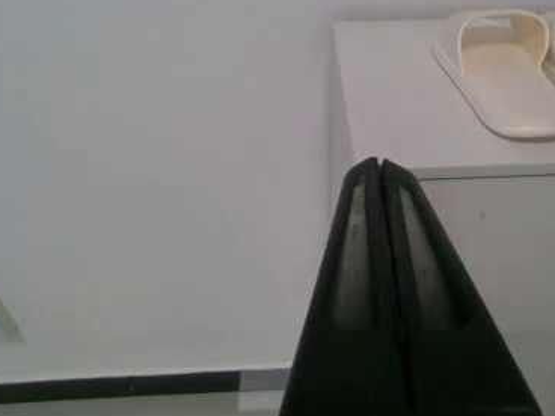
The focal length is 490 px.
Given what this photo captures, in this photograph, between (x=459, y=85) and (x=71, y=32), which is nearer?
(x=459, y=85)

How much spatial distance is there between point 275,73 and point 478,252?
30.5 cm

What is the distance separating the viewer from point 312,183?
2.057 feet

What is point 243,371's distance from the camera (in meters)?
0.877

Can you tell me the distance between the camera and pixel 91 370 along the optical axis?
87.9 centimetres

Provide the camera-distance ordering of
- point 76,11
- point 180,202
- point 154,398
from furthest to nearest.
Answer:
point 154,398, point 180,202, point 76,11

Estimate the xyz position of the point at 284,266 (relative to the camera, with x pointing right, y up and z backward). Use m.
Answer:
(0.012, -0.084, -0.718)

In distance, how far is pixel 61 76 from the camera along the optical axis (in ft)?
1.802

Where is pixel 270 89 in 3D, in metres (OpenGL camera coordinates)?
(-0.006, 0.132, -0.551)

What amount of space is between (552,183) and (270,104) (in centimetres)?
33.5

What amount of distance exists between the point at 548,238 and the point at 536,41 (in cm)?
16.4

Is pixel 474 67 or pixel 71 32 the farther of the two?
pixel 71 32

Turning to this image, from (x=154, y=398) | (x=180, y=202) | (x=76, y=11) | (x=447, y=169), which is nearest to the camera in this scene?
(x=447, y=169)

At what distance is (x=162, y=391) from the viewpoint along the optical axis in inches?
35.42

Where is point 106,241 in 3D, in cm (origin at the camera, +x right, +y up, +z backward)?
(-22.7, -4.6, -69.5)

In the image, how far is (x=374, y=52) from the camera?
42.5 centimetres

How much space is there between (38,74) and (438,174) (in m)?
0.448

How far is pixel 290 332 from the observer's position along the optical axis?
2.685ft

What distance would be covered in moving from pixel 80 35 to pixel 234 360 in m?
0.573

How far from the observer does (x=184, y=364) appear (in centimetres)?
87.0

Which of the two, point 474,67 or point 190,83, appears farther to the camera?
point 190,83

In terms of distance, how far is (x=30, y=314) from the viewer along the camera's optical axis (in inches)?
31.07

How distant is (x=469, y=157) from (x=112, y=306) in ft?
2.064
